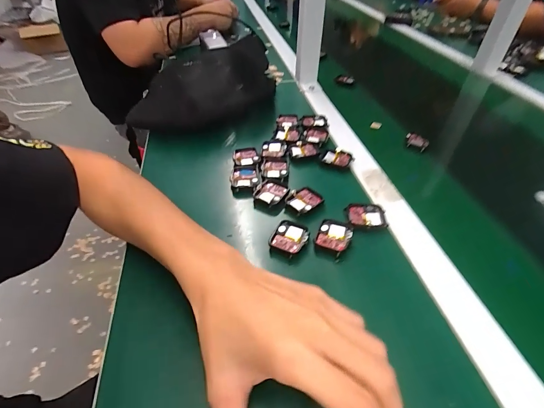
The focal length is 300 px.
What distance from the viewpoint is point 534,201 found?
1.078m

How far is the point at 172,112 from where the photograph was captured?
505 mm

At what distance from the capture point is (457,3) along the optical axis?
1079 millimetres

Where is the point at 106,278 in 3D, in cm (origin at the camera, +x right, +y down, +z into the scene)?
(-63.5, 28.4, 115.8)

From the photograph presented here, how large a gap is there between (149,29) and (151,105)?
39.3cm

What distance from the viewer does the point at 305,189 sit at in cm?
38.4

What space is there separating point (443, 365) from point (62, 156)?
0.421 metres

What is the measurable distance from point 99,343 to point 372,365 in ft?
3.556

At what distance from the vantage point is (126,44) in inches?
29.83

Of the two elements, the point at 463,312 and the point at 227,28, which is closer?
the point at 463,312

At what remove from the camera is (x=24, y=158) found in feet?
0.960

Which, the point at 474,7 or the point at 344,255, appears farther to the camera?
the point at 474,7

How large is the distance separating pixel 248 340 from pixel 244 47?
1.716 ft

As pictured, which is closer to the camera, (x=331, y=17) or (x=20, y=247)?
(x=20, y=247)

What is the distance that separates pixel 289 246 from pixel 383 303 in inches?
4.27

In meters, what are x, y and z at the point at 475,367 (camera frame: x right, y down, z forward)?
(0.164, 0.132, 0.244)

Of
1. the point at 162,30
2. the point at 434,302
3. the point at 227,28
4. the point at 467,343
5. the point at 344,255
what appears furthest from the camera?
the point at 227,28

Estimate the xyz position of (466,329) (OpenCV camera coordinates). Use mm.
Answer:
(172, 111, 266)

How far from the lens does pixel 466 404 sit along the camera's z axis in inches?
8.97

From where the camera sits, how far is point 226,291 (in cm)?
22.2

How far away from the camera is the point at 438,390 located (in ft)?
0.777

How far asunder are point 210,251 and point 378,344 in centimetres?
14.5

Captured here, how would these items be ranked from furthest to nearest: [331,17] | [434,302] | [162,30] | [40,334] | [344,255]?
[331,17] → [40,334] → [162,30] → [344,255] → [434,302]
